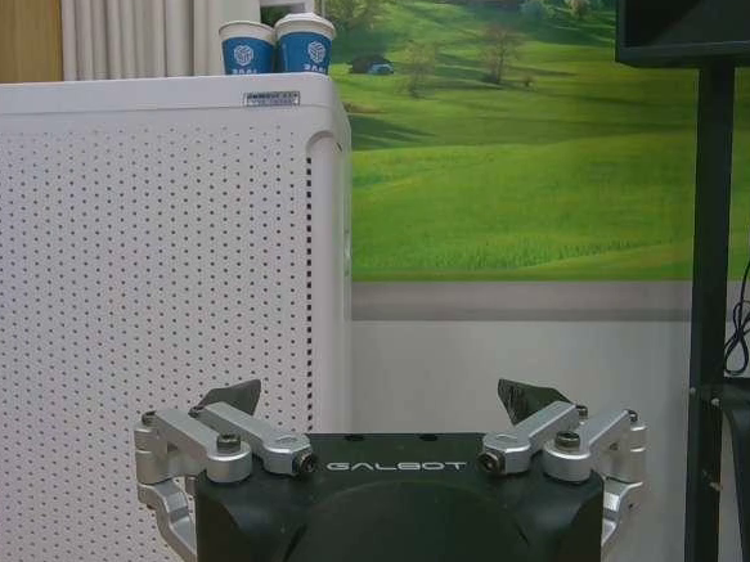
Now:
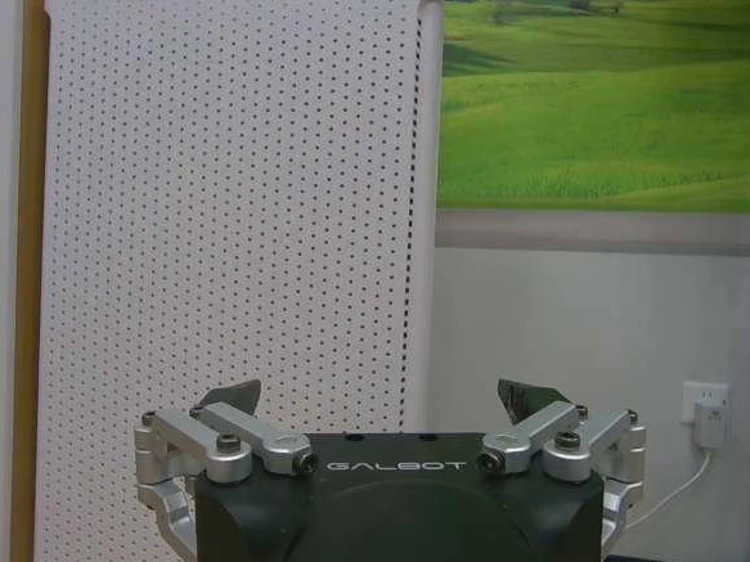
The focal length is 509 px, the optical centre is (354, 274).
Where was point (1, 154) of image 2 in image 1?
out of view
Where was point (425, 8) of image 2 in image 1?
[315, 144]
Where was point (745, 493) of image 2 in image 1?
[660, 542]
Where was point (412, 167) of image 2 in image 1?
[308, 306]
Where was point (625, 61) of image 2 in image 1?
[537, 134]
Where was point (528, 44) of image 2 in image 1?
[443, 117]
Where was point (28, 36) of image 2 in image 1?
out of view
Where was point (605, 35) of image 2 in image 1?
[517, 108]
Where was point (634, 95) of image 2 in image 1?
[547, 168]
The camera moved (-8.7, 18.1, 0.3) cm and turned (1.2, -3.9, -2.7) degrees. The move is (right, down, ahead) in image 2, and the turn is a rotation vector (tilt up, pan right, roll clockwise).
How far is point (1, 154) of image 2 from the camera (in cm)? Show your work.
Same point in image 1: out of view, so can't triangulate
Depth by eye ≈ 69.2 cm
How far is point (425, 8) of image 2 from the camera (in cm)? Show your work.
Same point in image 1: (315, 144)
Lens distortion: small
Without the rotation = (315, 144) rotated by (-1.2, 3.9, 2.7) degrees = (356, 155)
Parallax in y = 155 − 8 = 147 px
Pixels from centre = 155 − 274 = -119 px
Depth = (focal length × move down − pixels from centre × move ahead) / parallax = (509 × 18.1 − (-119) × 0.3) / 147 = (9212.9 − (-35.7)) / 147 = 9248.6 / 147 = 62.9 cm
